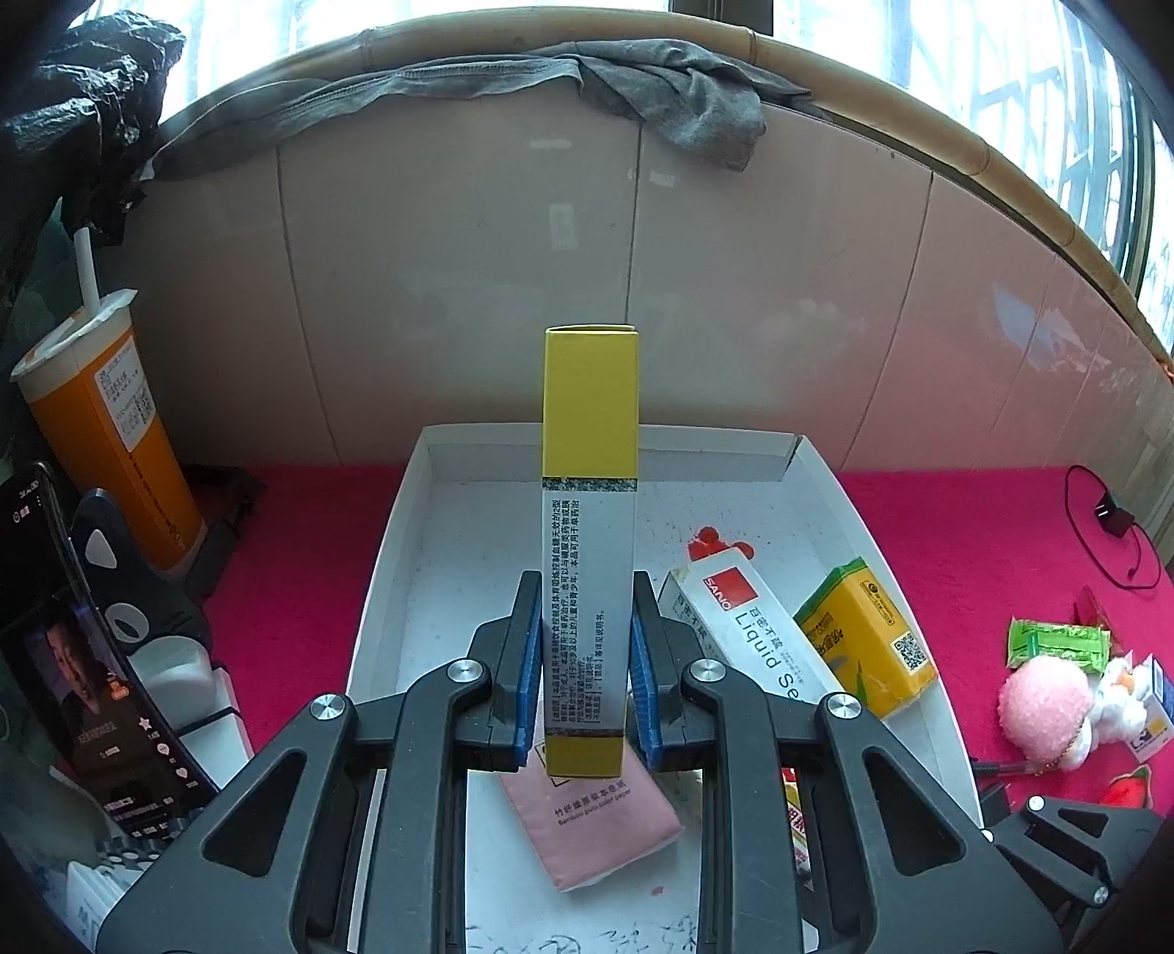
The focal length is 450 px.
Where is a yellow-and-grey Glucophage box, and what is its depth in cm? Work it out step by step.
Position in the image: (593, 362)
Opposite edges: (543, 551), (632, 551)
Apparent size = 632 − 543 = 89 px
Physical size ≈ 2.0 cm
Distance from the camera = focal length × physical size / apparent size = 450 × 2.0 / 89 = 10.1 cm
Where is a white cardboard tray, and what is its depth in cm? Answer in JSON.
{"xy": [462, 534], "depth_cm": 25.2}
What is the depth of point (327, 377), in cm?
25.1
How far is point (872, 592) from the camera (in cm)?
16.8
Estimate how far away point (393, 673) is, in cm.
18.0
